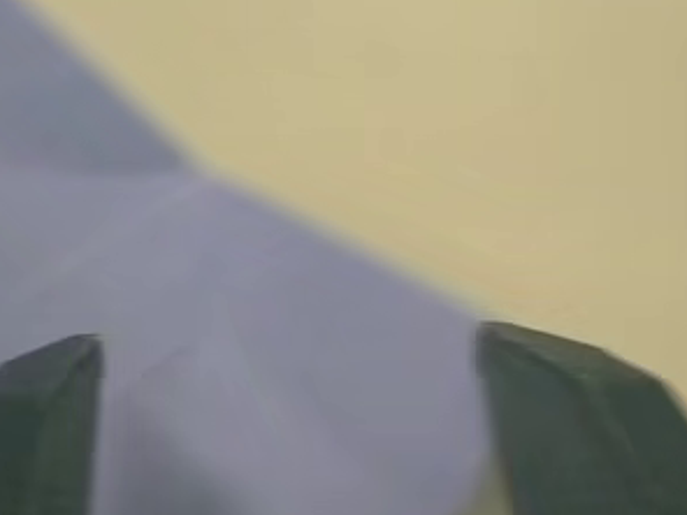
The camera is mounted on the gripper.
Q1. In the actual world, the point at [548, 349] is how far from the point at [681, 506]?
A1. 2.2cm

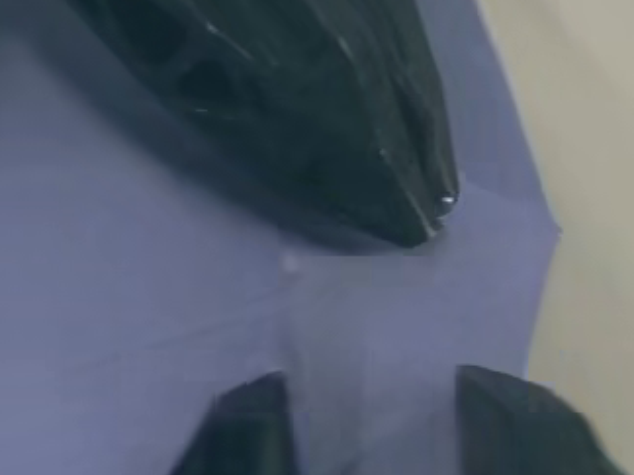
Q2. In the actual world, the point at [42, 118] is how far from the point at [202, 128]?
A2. 3.2cm

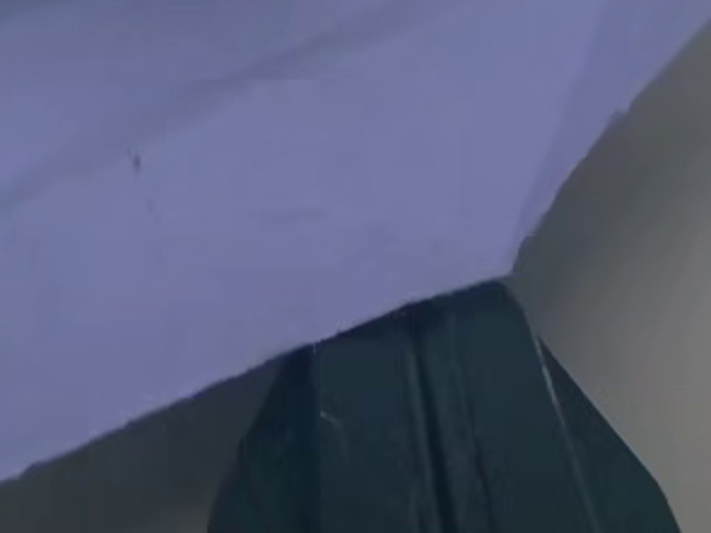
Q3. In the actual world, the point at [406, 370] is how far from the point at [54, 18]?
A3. 9.3cm

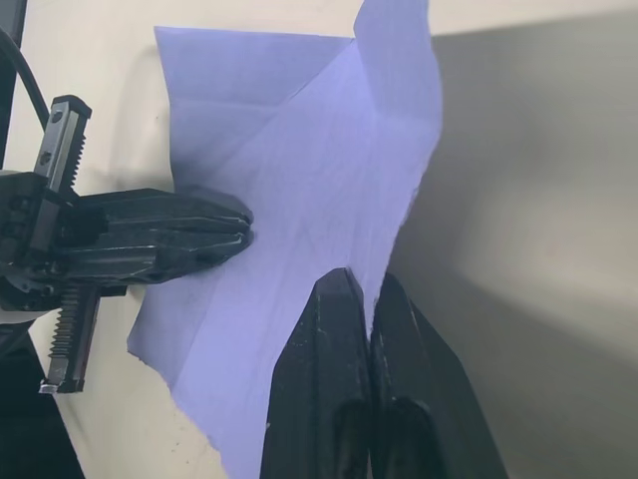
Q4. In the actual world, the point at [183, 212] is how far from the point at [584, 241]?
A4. 11.8cm

